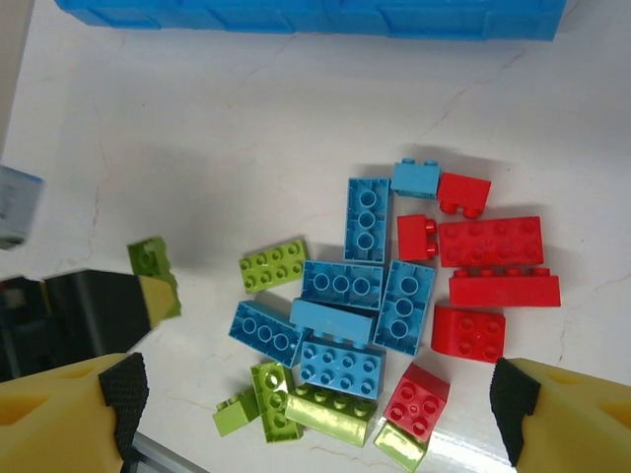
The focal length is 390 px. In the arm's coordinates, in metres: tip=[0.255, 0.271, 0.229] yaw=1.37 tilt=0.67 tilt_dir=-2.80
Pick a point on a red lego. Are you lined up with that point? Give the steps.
Red lego: pixel (503, 241)
Going straight down, the gripper lands at: (421, 309)
Gap right in the picture ≈ 0.054 m
Gap up in the picture ≈ 0.047 m
Picture right, in the arm's axes = (cos(yaw), sin(yaw)) = (cos(1.37), sin(1.37)) = (0.199, 0.980)
Picture up, in the arm's axes = (-sin(yaw), cos(yaw)) = (-0.980, 0.199)
Move = gap right * picture right + gap up * picture up = 0.054 * (0.199, 0.980) + 0.047 * (-0.980, 0.199) = (-0.035, 0.062) m
Target = tip + move = (0.255, 0.271) + (-0.035, 0.062) = (0.220, 0.333) m
Length of the move = sqrt((-0.035)^2 + 0.062^2) = 0.071 m
Lined up (within 0.02 m)? 0.071 >= 0.02, so no
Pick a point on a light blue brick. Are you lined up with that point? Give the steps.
Light blue brick: pixel (410, 281)
Going straight down, the gripper lands at: (421, 309)
Gap right in the picture ≈ -0.008 m
Gap up in the picture ≈ 0.020 m
Picture right, in the arm's axes = (cos(yaw), sin(yaw)) = (cos(1.37), sin(1.37)) = (0.199, 0.980)
Picture up, in the arm's axes = (-sin(yaw), cos(yaw)) = (-0.980, 0.199)
Move = gap right * picture right + gap up * picture up = -0.008 * (0.199, 0.980) + 0.020 * (-0.980, 0.199) = (-0.021, -0.004) m
Target = tip + move = (0.255, 0.271) + (-0.021, -0.004) = (0.234, 0.267) m
Length of the move = sqrt((-0.021)^2 + (-0.004)^2) = 0.021 m
Lined up (within 0.02 m)? 0.021 >= 0.02, so no
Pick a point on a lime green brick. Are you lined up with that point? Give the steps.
Lime green brick: pixel (272, 379)
Going straight down, the gripper lands at: (421, 309)
Gap right in the picture ≈ -0.125 m
Gap up in the picture ≈ -0.065 m
Picture right, in the arm's axes = (cos(yaw), sin(yaw)) = (cos(1.37), sin(1.37)) = (0.199, 0.980)
Picture up, in the arm's axes = (-sin(yaw), cos(yaw)) = (-0.980, 0.199)
Move = gap right * picture right + gap up * picture up = -0.125 * (0.199, 0.980) + (-0.065) * (-0.980, 0.199) = (0.039, -0.135) m
Target = tip + move = (0.255, 0.271) + (0.039, -0.135) = (0.294, 0.136) m
Length of the move = sqrt(0.039^2 + (-0.135)^2) = 0.141 m
Lined up (within 0.02 m)? 0.141 >= 0.02, so no
